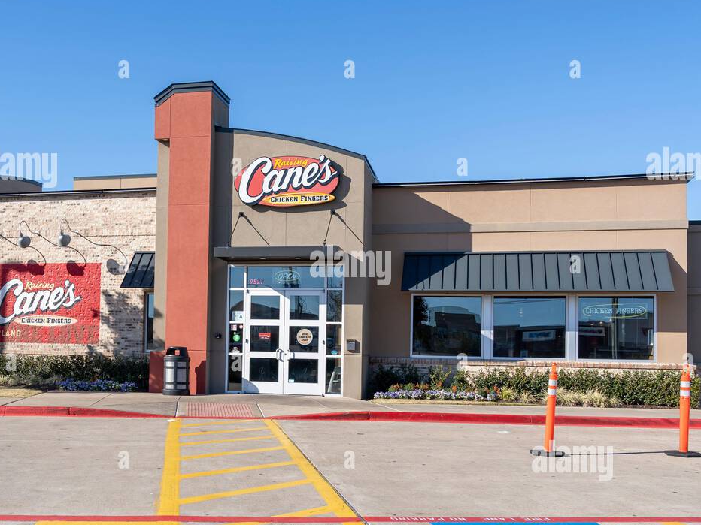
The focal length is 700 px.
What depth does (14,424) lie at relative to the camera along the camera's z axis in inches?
488

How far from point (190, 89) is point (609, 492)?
14.5m

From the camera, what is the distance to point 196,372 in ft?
57.8

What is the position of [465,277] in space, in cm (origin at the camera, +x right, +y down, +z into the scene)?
(311, 41, 1904)

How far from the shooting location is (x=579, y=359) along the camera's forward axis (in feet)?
61.7

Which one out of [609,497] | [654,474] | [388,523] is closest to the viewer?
[388,523]

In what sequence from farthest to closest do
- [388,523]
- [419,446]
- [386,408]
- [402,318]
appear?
[402,318] > [386,408] > [419,446] > [388,523]

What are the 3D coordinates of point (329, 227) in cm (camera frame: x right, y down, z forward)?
(-55, -90, 1812)

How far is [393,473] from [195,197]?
36.7 feet

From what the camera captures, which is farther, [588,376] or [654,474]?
[588,376]

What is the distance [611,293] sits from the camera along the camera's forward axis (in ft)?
61.2

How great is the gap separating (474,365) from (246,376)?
615cm

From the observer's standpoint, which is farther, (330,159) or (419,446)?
(330,159)

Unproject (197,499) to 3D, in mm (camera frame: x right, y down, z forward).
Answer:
(-1639, 2534, 7377)

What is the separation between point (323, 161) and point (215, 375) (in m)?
6.18

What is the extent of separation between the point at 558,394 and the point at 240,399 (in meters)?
8.08

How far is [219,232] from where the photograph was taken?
18319 millimetres

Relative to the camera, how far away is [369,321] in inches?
770

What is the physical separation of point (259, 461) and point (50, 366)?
12860 mm

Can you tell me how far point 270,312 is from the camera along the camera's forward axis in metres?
18.2

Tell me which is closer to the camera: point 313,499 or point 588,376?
point 313,499

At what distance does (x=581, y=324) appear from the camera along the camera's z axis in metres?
18.9

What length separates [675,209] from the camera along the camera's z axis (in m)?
18.9
